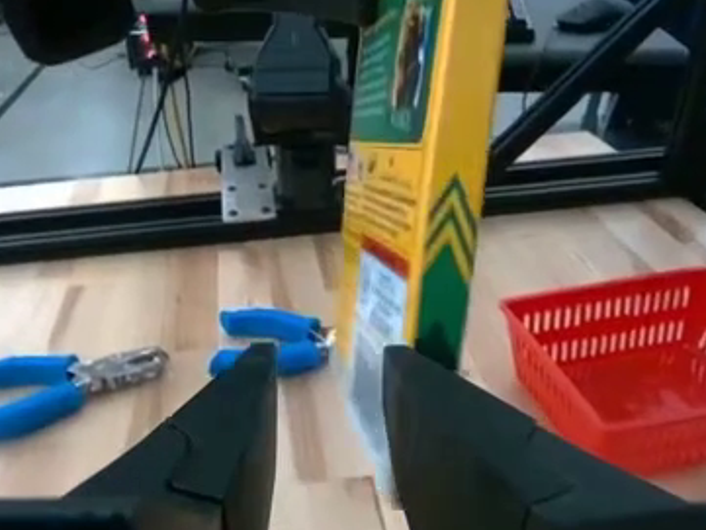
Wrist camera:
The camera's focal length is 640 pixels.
- Does dragging the red basket at (677,376) rightward take it away from the middle of the image?
(1) yes
(2) no
- (1) yes
- Is the pixel column number of the red basket at (677,376) higher than that of the image's centre column?
(1) no
(2) yes
- (2) yes
